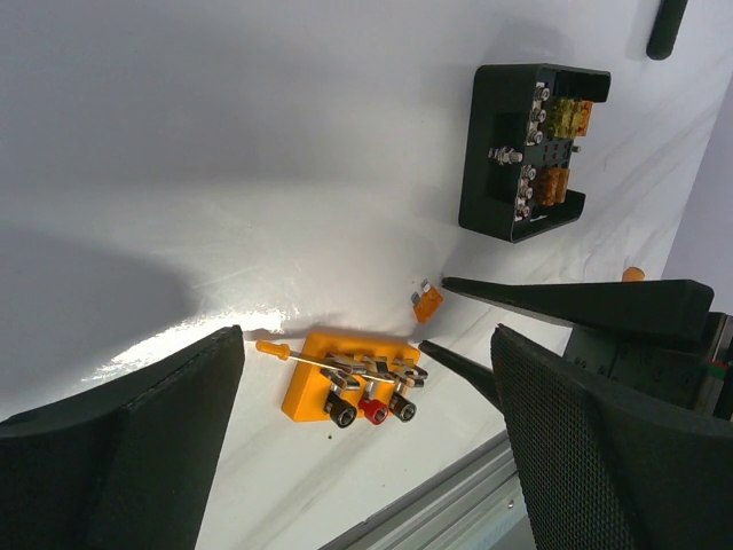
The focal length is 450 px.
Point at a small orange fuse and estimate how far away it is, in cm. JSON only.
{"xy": [426, 303], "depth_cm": 24.9}
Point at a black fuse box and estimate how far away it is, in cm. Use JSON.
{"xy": [530, 109], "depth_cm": 20.9}
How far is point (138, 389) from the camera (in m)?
0.091
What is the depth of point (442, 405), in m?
0.306
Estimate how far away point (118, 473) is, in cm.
7.8
